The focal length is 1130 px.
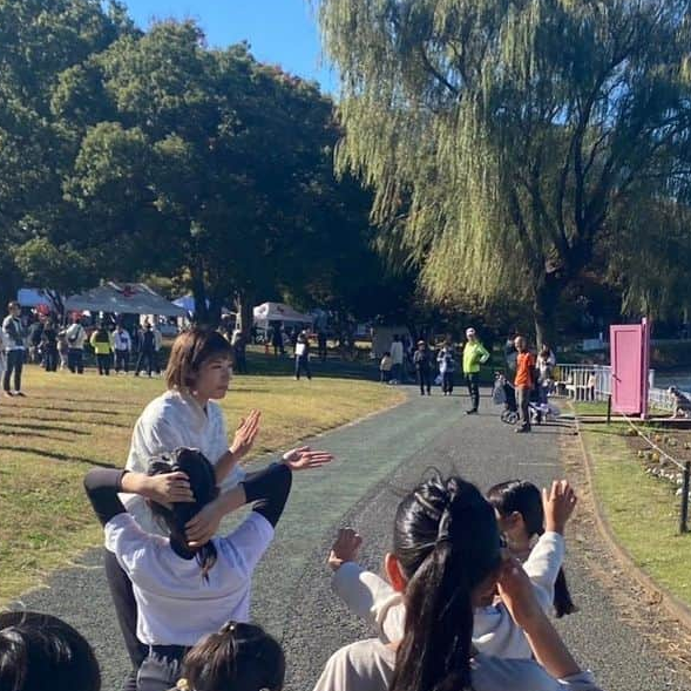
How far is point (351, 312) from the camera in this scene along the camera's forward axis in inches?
2080

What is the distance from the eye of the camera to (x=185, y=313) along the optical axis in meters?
56.2

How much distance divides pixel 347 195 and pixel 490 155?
1581 centimetres

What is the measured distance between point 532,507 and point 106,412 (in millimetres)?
16722

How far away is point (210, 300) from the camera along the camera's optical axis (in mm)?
46402

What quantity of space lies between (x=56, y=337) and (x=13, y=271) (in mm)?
8716

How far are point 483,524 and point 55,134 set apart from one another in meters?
40.7

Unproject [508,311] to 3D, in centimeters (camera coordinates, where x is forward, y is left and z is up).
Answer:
(4178, -585, 121)

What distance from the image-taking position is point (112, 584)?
4.14 metres

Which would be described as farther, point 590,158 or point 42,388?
point 590,158

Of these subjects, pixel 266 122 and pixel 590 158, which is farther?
pixel 266 122

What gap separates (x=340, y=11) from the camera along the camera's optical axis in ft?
97.5

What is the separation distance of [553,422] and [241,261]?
2081 centimetres

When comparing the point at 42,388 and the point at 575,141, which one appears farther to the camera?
the point at 575,141

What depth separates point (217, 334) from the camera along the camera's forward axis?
13.1 feet

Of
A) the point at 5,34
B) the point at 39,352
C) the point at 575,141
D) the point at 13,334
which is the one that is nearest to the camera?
the point at 13,334

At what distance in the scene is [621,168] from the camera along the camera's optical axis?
29.5 meters

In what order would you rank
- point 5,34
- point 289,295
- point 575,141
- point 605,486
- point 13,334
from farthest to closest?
point 289,295
point 5,34
point 575,141
point 13,334
point 605,486

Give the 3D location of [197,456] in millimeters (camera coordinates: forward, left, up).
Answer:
(3598, 473, -357)

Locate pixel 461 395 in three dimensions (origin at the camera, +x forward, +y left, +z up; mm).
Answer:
(31929, -3202, -1411)

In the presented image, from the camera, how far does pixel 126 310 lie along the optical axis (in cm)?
5428

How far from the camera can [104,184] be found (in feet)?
128

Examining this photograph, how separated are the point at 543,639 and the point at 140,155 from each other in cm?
3856
